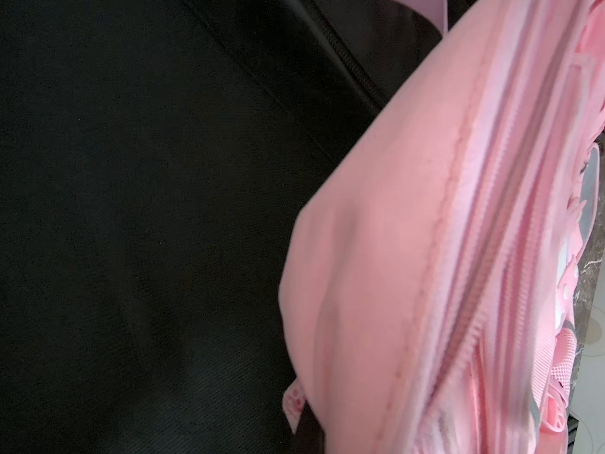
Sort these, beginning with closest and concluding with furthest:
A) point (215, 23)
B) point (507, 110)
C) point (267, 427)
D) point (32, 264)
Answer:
point (507, 110) → point (267, 427) → point (32, 264) → point (215, 23)

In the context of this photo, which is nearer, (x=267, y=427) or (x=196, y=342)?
(x=267, y=427)

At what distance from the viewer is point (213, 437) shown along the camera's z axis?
11.9cm

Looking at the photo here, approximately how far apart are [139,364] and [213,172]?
0.07m

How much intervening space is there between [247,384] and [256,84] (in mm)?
120

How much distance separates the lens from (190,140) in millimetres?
117

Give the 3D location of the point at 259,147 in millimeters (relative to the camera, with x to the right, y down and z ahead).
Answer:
(-18, -32, 131)

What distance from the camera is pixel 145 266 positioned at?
111 millimetres

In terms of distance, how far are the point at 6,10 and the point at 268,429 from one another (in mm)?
126

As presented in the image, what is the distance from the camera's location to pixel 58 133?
98 mm

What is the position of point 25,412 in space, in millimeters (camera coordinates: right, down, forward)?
(-78, 50, 95)

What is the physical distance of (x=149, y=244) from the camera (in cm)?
11.1

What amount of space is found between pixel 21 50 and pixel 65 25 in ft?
0.04

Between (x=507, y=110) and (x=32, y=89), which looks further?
(x=32, y=89)

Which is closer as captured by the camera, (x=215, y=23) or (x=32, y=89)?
(x=32, y=89)

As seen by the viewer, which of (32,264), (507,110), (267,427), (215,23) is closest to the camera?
(507,110)

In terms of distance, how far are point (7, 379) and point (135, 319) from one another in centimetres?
3.1

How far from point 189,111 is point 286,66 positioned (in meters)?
0.05

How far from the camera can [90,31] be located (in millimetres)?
100

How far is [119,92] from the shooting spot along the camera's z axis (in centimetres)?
10.5

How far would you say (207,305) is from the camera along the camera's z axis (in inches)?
4.81

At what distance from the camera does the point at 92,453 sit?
10.2 cm

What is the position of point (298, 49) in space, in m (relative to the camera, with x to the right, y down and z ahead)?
(-0.001, -0.073, 0.130)
